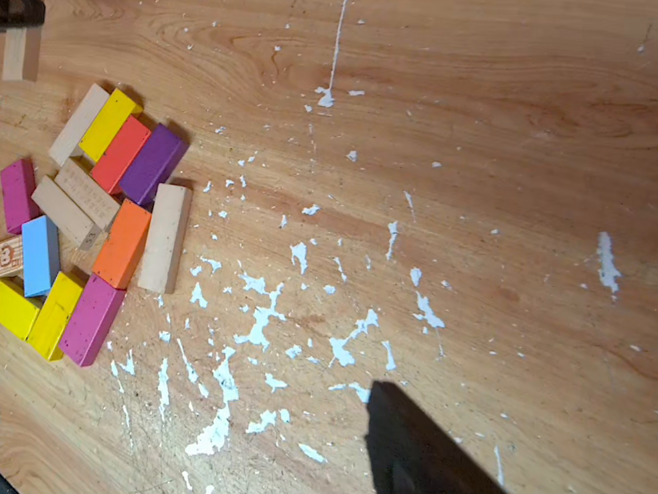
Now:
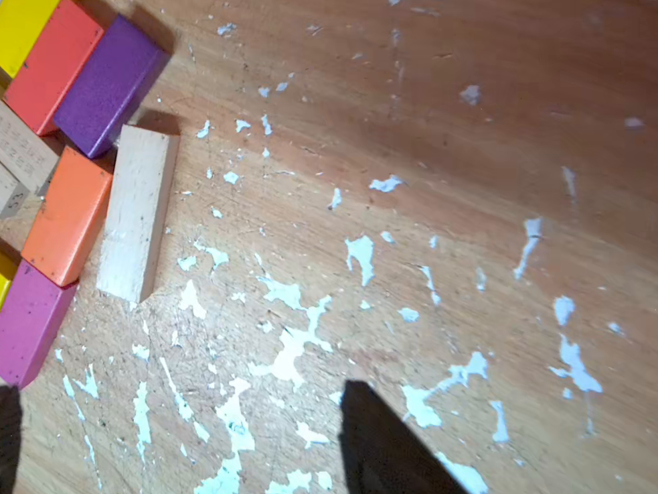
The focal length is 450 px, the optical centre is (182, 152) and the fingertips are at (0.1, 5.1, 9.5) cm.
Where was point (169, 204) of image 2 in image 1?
[185, 234]
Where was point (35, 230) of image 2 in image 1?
[102, 253]
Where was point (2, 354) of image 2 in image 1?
[72, 340]
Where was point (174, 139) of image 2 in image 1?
[189, 191]
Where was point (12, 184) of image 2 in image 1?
[90, 225]
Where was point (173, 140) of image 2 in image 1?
[188, 192]
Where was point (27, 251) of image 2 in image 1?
[96, 267]
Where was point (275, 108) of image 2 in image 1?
[247, 171]
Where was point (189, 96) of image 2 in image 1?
[198, 168]
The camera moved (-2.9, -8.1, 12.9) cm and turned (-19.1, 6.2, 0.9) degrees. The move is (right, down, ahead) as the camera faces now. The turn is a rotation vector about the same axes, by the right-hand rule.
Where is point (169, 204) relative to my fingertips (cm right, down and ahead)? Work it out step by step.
Same point in image 1: (185, 234)
Lens distortion: small
Corrected for the turn = (185, 234) rotated by (19.1, -6.2, -0.9) degrees = (136, 83)
Disparity in y = 83 - 204 = -121 px
Pixels from centre = 83 - 152 = -69 px
Depth = (focal length * move down - pixels from centre * move ahead) / disparity = (450 * (-8.1) - (-69) * 12.9) / (-121) = (-3645 - (-890.1)) / (-121) = -2754.9 / (-121) = 22.8 cm
Right of the camera = (x - centre x) * depth / focal length = (169 - 182) * 22.8 / 450 = -0.7 cm
Down from the camera = (y - centre y) * depth / focal length = (204 - 152) * 22.8 / 450 = 2.6 cm
From the fingertips = (right, down, depth) - fingertips = (-0.7, 2.6, 22.8) - (0.1, 5.1, 9.5) = (-0.8, -2.5, 13.3) cm
If I closed now, would that point be between the fingertips? no
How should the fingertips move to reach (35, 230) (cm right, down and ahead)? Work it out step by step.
Same point in image 1: (102, 253)
Lens distortion: small
Corrected for the turn = (102, 253) rotated by (19.1, -6.2, -0.9) degrees = (53, 103)
Disparity in y = 103 - 230 = -127 px
Pixels from centre = 103 - 152 = -49 px
Depth = (focal length * move down - pixels from centre * move ahead) / disparity = (450 * (-8.1) - (-49) * 12.9) / (-127) = (-3645 - (-632.1)) / (-127) = -3012.9 / (-127) = 23.7 cm
Right of the camera: about -7.8 cm
Down from the camera: about 3.8 cm
From the fingertips = (right, down, depth) - fingertips = (-7.8, 3.8, 23.7) - (0.1, 5.1, 9.5) = (-7.9, -1.3, 14.2) cm
If I closed now, would that point be between the fingertips? no
